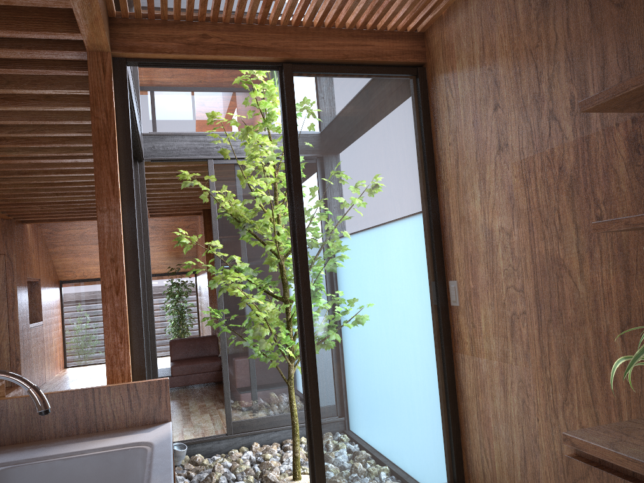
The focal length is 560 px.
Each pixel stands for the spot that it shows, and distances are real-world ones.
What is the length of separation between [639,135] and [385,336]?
5.00 feet

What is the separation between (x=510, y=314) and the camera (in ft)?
7.78

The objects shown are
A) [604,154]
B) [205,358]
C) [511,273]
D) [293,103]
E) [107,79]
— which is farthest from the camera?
[205,358]

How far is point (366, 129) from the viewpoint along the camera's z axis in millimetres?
2882

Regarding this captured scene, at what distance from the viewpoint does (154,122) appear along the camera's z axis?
15.2ft

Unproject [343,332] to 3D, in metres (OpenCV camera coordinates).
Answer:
(0.11, 0.45, 2.76)

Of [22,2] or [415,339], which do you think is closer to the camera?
[22,2]

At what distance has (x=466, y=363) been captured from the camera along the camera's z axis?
275cm

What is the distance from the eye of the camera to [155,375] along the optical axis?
14.6ft

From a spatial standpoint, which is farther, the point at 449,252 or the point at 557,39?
the point at 449,252

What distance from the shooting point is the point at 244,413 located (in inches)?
182

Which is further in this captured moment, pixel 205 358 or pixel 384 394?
pixel 205 358

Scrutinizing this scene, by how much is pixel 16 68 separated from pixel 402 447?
259cm

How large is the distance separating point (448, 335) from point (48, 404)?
2069mm

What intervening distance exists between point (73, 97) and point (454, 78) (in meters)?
2.12

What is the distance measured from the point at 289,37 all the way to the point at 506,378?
6.21 ft

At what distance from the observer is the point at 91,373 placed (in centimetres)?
904

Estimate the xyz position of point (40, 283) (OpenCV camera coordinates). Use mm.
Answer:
(-4272, 638, 8636)

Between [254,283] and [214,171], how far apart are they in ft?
4.26

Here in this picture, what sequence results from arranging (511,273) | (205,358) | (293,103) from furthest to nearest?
(205,358) → (293,103) → (511,273)

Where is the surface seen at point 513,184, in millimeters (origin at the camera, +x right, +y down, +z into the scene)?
(784, -235, 2300)

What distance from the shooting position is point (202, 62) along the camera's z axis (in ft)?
8.90

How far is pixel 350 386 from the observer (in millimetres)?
2745
